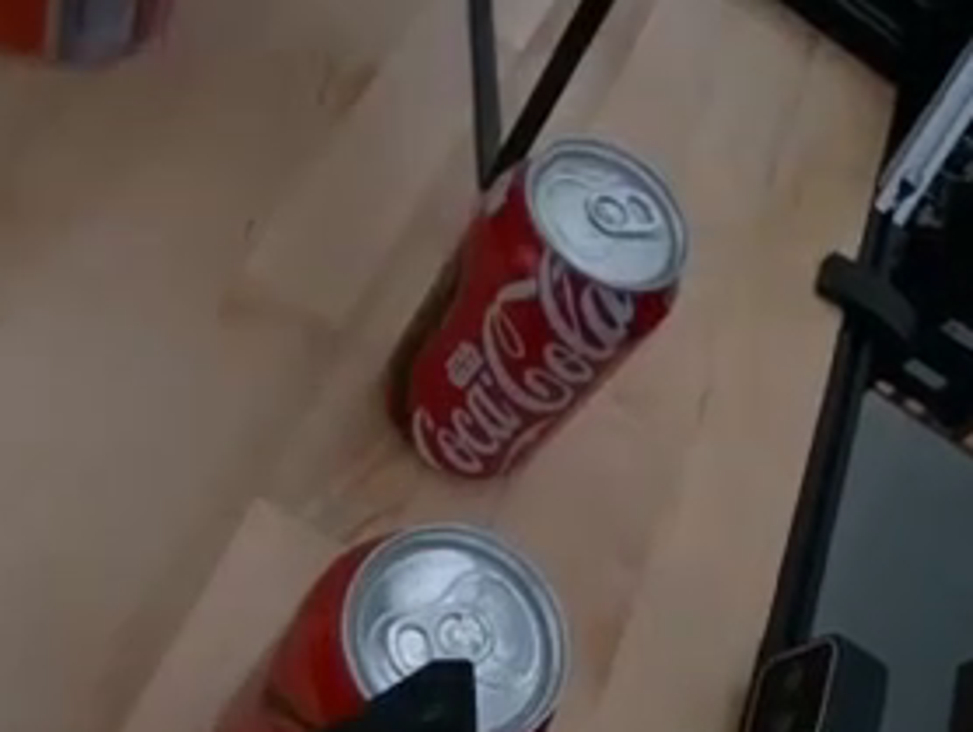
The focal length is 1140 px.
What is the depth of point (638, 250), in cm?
33.3
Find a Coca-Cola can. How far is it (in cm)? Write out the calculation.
Pixel: (425, 597)
Opposite edges: (265, 661), (569, 653)
Apparent size = √((569 - 265)² + (661 - 653)²) = 304 px
Actual size ≈ 7.1 cm
Distance from the camera = focal length · actual size / apparent size = 1140 · 7.1 / 304 = 26.6 cm
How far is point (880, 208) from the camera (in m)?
0.61
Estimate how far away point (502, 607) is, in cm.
26.5
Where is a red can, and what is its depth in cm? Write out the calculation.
Pixel: (575, 246)
Opposite edges: (466, 242), (604, 381)
Apparent size = √((604 - 466)² + (381 - 242)²) = 196 px
Actual size ≈ 5.9 cm
Distance from the camera = focal length · actual size / apparent size = 1140 · 5.9 / 196 = 34.3 cm
